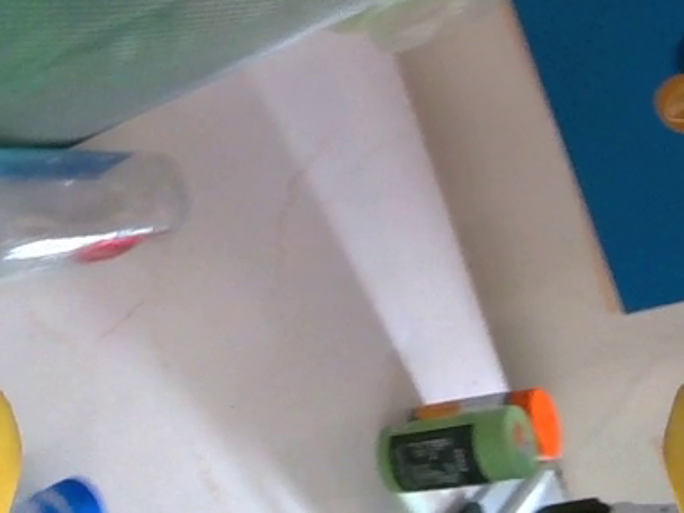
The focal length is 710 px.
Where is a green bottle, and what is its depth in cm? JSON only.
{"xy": [481, 447], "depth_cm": 48.6}
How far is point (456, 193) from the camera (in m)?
0.84
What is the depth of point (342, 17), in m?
0.27
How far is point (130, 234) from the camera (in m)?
0.35
